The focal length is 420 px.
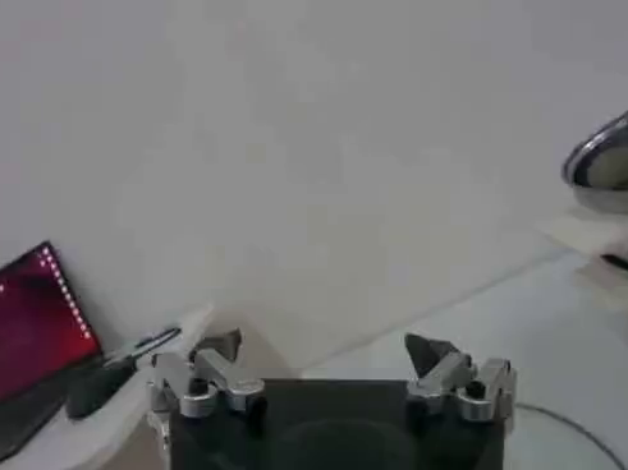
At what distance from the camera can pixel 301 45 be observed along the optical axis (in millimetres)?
647

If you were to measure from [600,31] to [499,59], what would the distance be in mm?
137

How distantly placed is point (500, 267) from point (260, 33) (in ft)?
1.792

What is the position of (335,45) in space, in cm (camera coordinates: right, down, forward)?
(3.3, -28.9, 64.3)

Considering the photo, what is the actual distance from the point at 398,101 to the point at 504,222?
10.41 inches

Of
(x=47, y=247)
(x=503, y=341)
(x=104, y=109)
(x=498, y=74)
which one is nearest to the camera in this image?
(x=503, y=341)

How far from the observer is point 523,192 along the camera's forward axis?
0.682m

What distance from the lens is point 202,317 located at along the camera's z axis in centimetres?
71.1

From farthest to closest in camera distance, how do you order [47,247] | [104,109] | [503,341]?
1. [47,247]
2. [104,109]
3. [503,341]

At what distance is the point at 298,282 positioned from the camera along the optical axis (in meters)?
0.763

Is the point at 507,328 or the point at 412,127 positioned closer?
the point at 507,328

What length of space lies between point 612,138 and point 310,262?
0.465m

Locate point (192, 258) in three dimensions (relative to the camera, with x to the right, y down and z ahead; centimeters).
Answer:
(-22.2, 4.3, 76.4)

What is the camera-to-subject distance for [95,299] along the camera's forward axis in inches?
31.52

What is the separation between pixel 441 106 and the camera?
0.655 m

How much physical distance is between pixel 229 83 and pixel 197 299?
39.1 centimetres

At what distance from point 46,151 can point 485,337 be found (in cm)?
78.7

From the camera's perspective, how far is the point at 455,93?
2.126ft

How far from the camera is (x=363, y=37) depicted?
0.637m

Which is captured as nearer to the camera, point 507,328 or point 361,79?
point 507,328

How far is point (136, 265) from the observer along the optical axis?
0.776 m

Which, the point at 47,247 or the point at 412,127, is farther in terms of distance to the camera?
the point at 47,247

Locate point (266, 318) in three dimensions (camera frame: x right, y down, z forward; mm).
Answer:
(-89, 157, 789)
